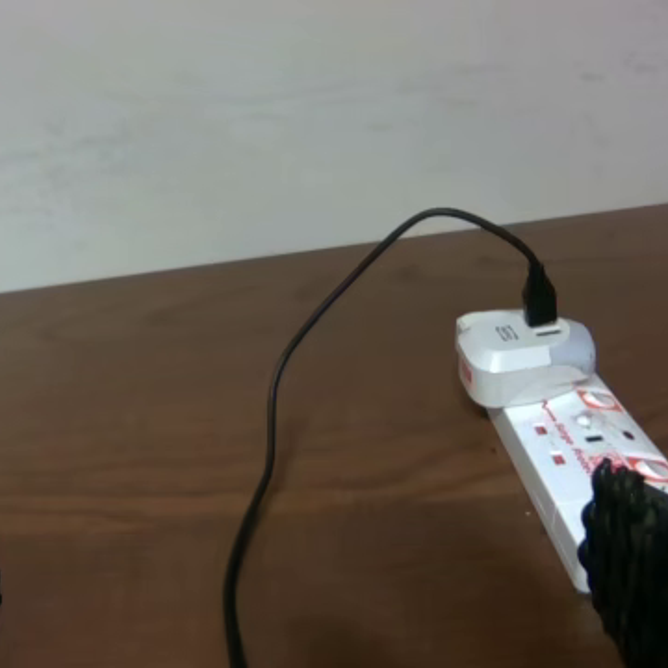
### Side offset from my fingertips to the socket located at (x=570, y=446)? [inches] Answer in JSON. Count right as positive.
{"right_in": 5.9}

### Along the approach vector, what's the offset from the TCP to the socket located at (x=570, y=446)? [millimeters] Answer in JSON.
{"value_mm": 177}

